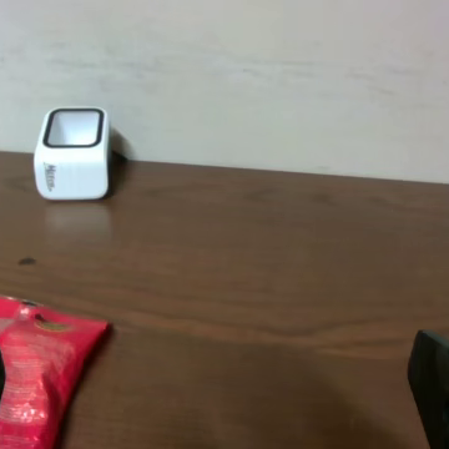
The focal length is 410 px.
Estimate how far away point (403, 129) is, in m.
0.551
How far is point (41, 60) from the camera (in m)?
0.565
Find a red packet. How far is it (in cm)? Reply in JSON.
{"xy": [46, 338], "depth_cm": 27.1}
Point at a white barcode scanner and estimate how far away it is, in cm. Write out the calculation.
Pixel: (71, 154)
Edge pixels: (35, 153), (109, 153)
Size in the image = 109 − 35 = 74 px
Real size ≈ 8.6 cm
Depth = focal length × real size / size in the image = 410 × 8.6 / 74 = 47.6 cm
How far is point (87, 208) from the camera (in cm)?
49.0
